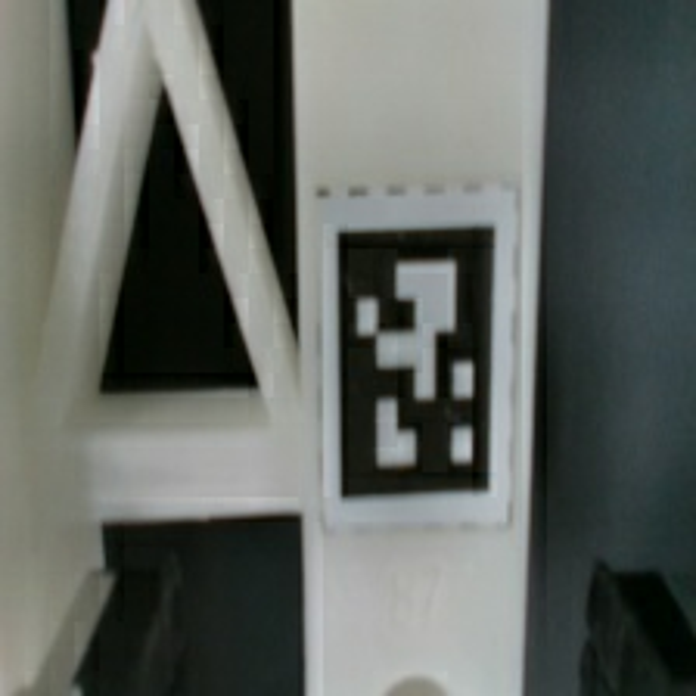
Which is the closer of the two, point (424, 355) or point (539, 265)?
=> point (424, 355)
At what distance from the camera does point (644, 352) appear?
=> 9.6 centimetres
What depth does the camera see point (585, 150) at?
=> 9.0 centimetres
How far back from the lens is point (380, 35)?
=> 6.0 centimetres
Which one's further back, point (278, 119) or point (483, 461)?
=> point (278, 119)
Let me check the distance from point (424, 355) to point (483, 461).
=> 1.2 centimetres
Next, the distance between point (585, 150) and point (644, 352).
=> 2.6 centimetres
